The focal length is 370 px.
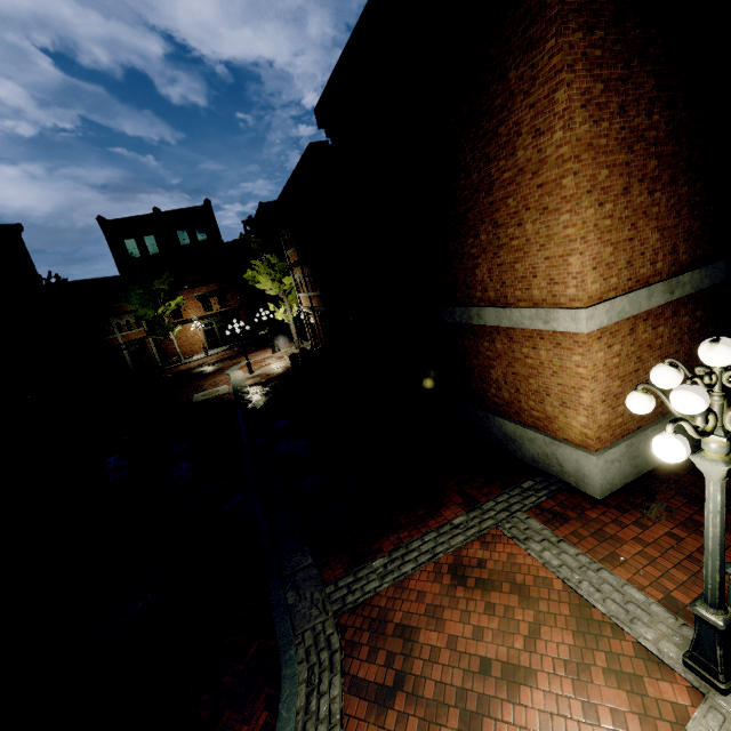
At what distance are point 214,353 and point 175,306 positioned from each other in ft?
19.6

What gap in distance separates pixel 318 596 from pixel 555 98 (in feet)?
27.7

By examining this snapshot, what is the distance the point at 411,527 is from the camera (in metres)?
7.07

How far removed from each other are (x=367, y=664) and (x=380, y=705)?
479mm

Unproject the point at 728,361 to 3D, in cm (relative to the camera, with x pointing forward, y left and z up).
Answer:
(293, -290, 3)

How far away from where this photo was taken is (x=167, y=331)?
36.0 m

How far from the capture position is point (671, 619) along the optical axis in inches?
176

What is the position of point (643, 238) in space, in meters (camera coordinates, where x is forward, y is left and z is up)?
(6.14, -4.67, 2.14)

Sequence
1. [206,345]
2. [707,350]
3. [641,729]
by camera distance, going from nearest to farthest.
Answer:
1. [707,350]
2. [641,729]
3. [206,345]

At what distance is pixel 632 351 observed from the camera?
21.3ft

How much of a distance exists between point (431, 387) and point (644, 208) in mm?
6910

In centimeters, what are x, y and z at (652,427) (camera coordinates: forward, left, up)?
(689, -542, -117)

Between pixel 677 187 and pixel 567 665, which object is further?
pixel 677 187

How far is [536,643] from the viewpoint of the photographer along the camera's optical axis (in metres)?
4.58

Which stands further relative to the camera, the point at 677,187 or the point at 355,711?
the point at 677,187

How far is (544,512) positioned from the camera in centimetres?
665

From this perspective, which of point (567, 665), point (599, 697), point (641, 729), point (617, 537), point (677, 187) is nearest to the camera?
point (641, 729)

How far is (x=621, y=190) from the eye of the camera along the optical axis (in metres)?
5.78

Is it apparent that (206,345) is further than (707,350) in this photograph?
Yes

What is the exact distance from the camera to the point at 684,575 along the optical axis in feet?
16.4

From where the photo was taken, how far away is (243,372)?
25.1 meters

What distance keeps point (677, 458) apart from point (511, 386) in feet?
17.2

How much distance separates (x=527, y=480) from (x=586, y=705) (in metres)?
3.99
